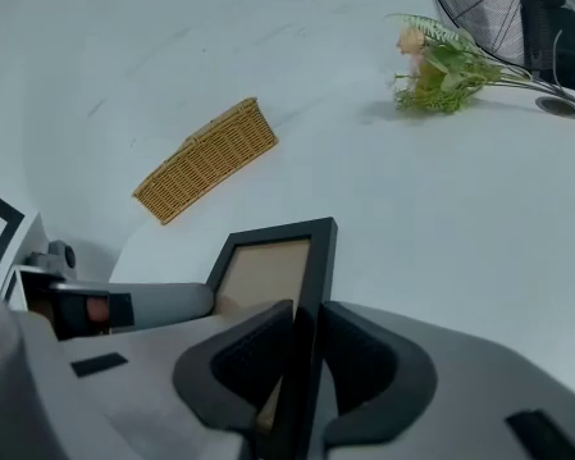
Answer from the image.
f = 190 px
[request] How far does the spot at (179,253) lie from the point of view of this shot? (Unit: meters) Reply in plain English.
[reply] Seen from the camera, the spot at (179,253) lies at a depth of 0.263 m.
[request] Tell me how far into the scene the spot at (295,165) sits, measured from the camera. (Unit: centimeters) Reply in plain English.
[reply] The spot at (295,165) has a depth from the camera of 25.3 cm.
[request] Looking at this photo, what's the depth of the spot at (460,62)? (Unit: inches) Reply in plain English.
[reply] Along the camera's viewing axis, the spot at (460,62) is 4.4 in out.
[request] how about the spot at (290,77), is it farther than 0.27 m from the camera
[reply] yes
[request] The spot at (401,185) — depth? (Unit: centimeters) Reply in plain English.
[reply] The spot at (401,185) appears at a camera distance of 14.1 cm.
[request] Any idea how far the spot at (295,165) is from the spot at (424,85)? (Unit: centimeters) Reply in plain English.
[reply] The Euclidean distance from the spot at (295,165) to the spot at (424,85) measures 19.4 cm.
